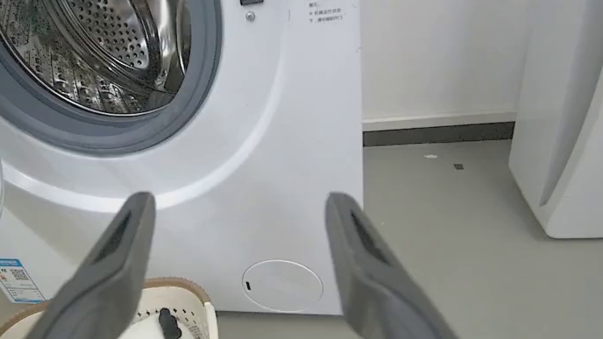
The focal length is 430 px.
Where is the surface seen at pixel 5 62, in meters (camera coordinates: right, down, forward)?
(-0.381, -0.140, 0.505)

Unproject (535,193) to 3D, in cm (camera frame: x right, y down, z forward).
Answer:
(38.8, 4.0, 78.2)

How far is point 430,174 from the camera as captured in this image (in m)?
0.956

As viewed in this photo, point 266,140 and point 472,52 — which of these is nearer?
point 266,140

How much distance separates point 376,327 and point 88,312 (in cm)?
5.2

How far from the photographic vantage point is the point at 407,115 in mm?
1010

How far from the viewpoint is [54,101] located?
0.542m

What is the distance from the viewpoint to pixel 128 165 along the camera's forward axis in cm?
52.2

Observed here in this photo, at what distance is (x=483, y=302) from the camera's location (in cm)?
67.3

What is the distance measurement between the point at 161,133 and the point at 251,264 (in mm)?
216

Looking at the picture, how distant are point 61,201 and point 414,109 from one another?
75.3 cm

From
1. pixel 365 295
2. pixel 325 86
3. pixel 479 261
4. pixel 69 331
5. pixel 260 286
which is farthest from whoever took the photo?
pixel 479 261

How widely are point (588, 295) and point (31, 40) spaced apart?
0.867 meters

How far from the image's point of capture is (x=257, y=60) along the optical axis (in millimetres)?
441

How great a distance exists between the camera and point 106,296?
7.2cm

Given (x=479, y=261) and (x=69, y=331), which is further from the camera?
(x=479, y=261)

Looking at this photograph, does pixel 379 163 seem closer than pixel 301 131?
No

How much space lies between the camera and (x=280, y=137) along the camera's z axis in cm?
46.8

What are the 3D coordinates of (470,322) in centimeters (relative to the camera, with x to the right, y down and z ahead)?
(23.7, 21.8, 64.6)

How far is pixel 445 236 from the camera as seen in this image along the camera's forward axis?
2.619ft

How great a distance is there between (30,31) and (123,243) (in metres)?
0.604

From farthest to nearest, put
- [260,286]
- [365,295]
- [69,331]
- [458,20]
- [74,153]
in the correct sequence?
1. [458,20]
2. [260,286]
3. [74,153]
4. [365,295]
5. [69,331]

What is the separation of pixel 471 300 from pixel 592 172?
0.812 ft
